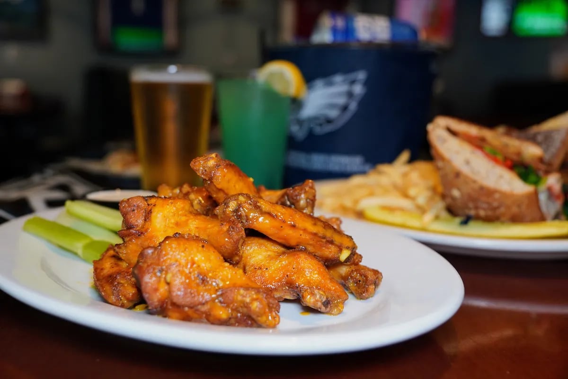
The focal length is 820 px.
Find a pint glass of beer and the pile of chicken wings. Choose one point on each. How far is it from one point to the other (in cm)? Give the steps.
Pint glass of beer: at (170, 121), depth: about 94.2 cm
Pile of chicken wings: at (229, 251), depth: about 58.4 cm
Offset in the image plane: about 15.3 cm
Depth offset = 94.2 - 58.4 = 35.8 cm
Total distance = sqrt(offset in the image plane^2 + depth offset^2) = sqrt(15.3^2 + 35.8^2) = 38.9 cm
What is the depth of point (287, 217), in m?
0.603
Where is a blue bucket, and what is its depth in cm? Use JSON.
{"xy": [356, 107], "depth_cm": 95.5}
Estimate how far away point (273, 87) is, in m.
0.948
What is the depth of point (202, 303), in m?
0.560
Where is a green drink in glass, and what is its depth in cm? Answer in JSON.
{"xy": [254, 128], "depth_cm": 95.6}
